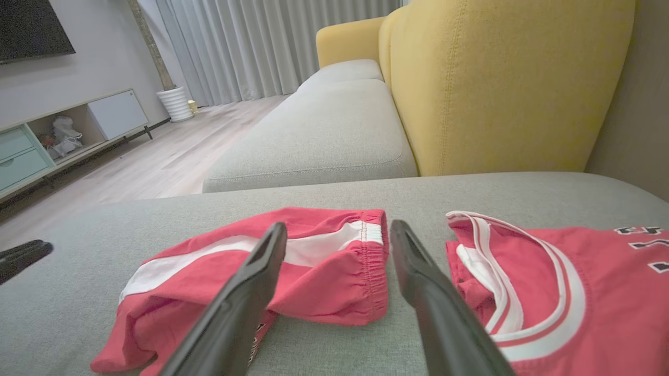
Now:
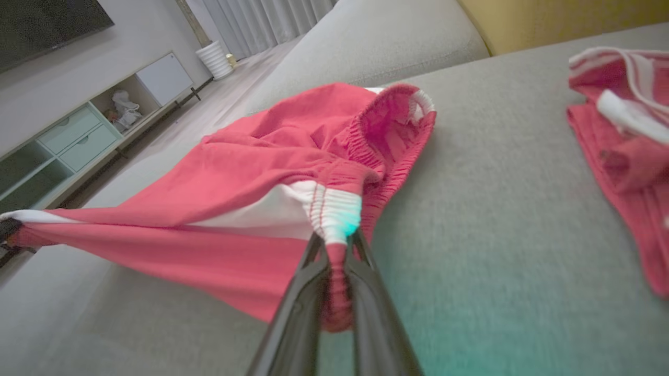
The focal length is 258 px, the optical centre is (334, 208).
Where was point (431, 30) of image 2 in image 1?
[374, 139]
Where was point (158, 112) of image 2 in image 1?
[102, 145]
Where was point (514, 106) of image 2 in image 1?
[417, 231]
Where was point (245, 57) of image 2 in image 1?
[208, 105]
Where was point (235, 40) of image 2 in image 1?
[200, 89]
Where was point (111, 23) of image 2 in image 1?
[71, 50]
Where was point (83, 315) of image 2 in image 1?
out of view
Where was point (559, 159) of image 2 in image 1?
hidden
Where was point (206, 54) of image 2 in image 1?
[167, 97]
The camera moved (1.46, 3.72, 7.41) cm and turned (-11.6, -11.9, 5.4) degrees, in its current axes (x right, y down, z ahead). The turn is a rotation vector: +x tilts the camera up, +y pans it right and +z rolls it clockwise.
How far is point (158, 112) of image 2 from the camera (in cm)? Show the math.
Same point in image 1: (102, 145)
Lens distortion: too large to triangulate
Depth ~ 226.6 cm
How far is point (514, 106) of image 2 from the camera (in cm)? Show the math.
Same point in image 1: (417, 231)
Lens distortion: small
Without the rotation = (417, 231) rotated by (11.6, 11.9, -5.4) degrees = (482, 167)
Parallax in y = 167 - 106 = 61 px
Pixels from centre = 167 - 208 = -41 px
Depth = (focal length * move down - pixels from centre * move ahead) / parallax = (258 * 3.72 - (-41) * 7.41) / 61 = (959.76 - (-303.81)) / 61 = 1263.57 / 61 = 20.7 cm
